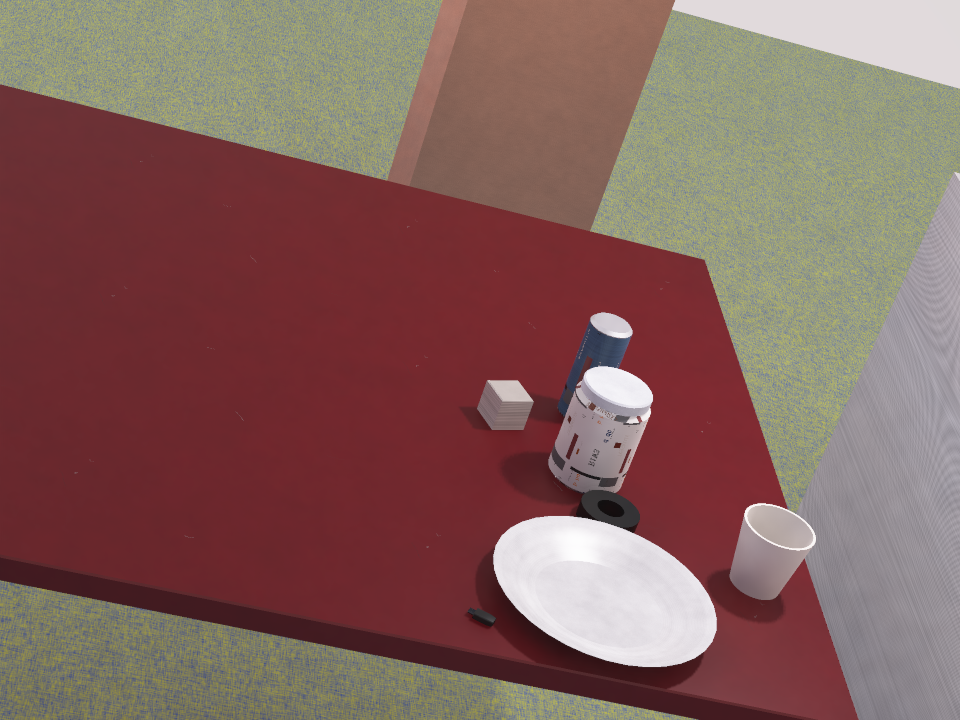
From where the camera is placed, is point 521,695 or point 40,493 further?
point 521,695

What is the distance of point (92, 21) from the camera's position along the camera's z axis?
5060mm

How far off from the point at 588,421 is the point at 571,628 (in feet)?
0.923

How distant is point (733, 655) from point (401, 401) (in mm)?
503

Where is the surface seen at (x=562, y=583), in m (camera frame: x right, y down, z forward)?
(0.087, 0.236, 2.078)

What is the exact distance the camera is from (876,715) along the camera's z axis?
271.4 centimetres

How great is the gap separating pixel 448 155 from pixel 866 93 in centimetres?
290.2

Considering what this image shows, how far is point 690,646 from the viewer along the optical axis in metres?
2.025

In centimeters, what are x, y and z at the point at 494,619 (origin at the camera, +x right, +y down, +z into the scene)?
(1.5, 26.1, 198.3)

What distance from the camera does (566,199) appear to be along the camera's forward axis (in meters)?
3.984

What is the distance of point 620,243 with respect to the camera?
9.410 ft

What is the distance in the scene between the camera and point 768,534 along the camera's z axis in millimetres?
2205

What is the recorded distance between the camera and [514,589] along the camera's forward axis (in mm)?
2021

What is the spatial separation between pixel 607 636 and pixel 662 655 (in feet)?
0.197

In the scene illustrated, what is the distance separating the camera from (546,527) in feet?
6.992

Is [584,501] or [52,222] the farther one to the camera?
[52,222]

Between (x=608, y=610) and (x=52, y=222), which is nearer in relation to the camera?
(x=608, y=610)
